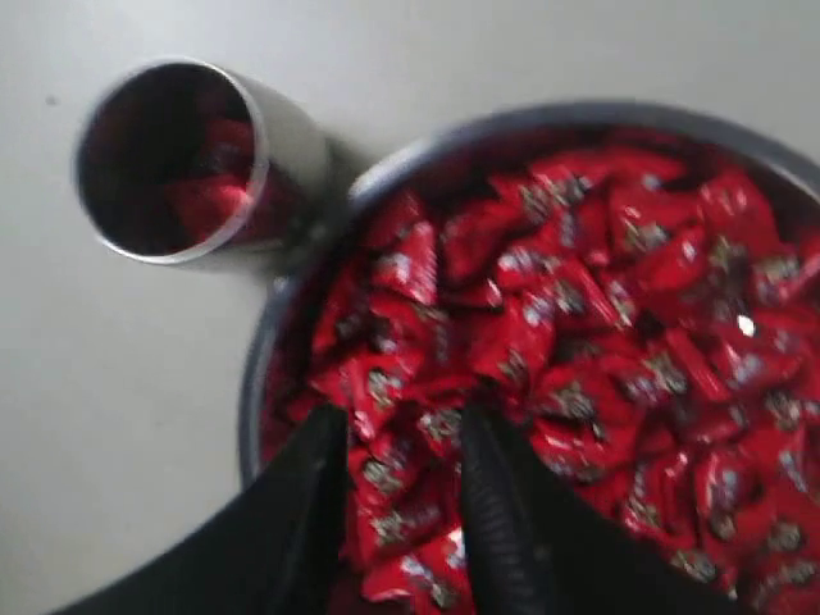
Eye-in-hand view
the move, not forward, that aims the claw at the steel bowl near (x=445, y=163) in cm? Tell me briefly.

Slide 1.5 cm to the right and 3.3 cm up.

What is the remaining forward travel for the fingers to reach the steel bowl near (x=445, y=163) in cm? Tell me briefly.

Approximately 12.2 cm.

